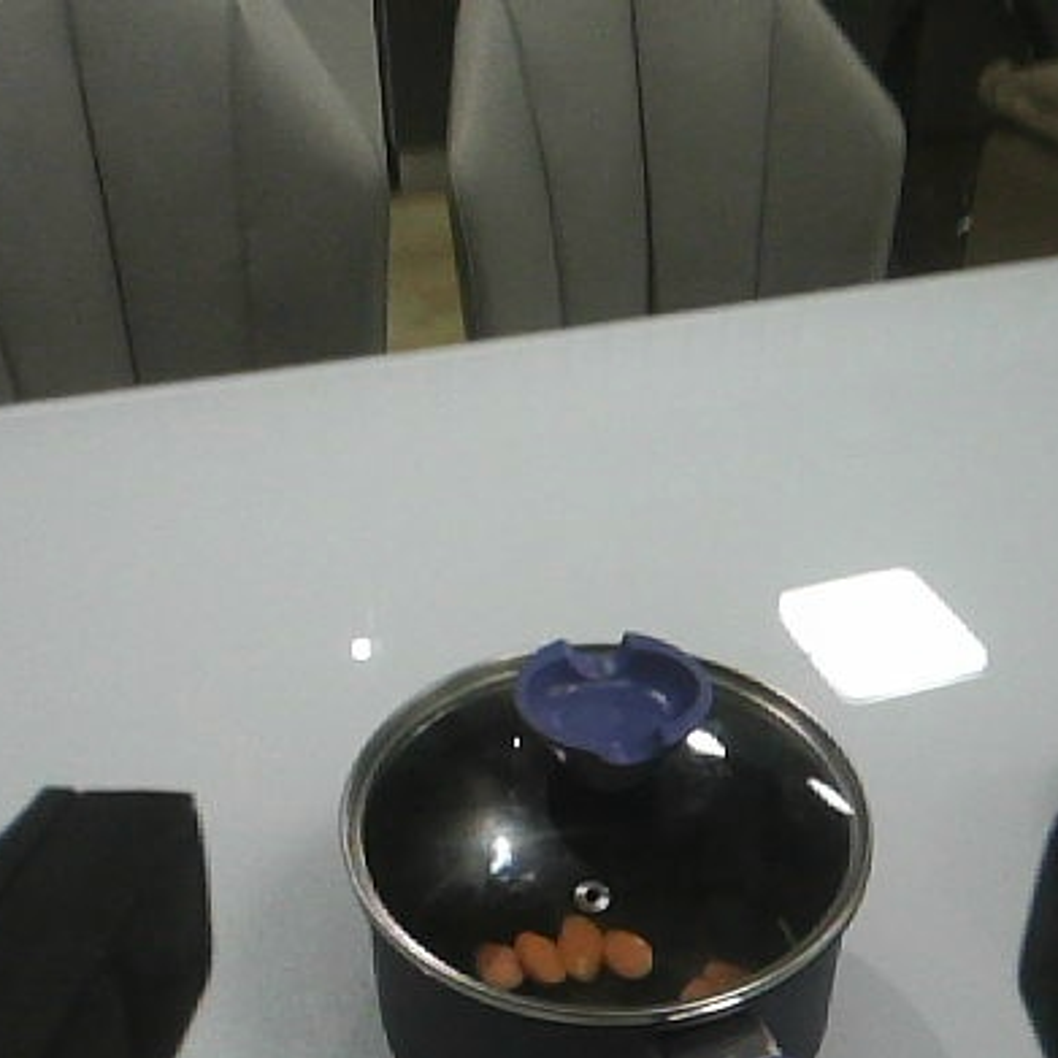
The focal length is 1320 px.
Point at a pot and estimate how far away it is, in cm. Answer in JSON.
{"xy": [612, 851], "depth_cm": 40.2}
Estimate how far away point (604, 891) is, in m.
0.39
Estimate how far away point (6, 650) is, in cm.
63.9
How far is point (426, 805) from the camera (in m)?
0.44
